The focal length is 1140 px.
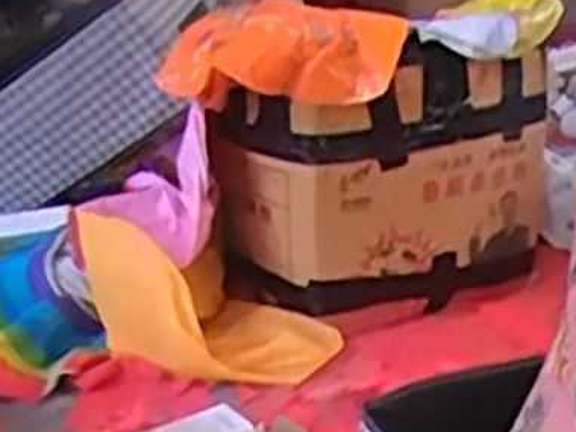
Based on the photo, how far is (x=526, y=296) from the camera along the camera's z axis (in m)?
1.675

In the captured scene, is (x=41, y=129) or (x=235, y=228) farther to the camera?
(x=41, y=129)

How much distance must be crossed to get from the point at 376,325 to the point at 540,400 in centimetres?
135.6

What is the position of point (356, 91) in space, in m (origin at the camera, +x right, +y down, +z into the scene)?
(0.091, -0.164, 1.510)

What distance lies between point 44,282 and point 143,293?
23.2 centimetres

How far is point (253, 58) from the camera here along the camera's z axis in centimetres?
148.5

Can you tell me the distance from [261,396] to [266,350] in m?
0.061

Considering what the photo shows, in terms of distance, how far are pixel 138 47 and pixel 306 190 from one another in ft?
1.412

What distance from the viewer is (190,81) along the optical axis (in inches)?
60.25

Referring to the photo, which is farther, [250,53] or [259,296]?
[259,296]

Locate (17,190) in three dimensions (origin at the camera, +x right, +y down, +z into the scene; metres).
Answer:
(-0.438, -0.042, 1.881)

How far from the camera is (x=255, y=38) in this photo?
1496mm

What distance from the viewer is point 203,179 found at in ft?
5.138

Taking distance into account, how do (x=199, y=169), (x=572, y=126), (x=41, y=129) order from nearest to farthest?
(x=199, y=169) < (x=41, y=129) < (x=572, y=126)

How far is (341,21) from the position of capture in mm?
1504

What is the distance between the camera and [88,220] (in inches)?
56.71

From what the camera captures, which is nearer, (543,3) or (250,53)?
(250,53)

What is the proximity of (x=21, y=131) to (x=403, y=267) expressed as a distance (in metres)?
0.659

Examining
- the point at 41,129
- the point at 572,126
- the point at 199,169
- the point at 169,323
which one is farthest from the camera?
the point at 572,126

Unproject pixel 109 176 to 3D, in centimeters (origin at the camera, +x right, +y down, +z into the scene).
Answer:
(-28.5, -6.3, 185.0)

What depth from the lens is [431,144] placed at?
1585 mm

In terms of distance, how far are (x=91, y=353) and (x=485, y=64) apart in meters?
0.671

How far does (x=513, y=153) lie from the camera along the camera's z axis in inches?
65.44
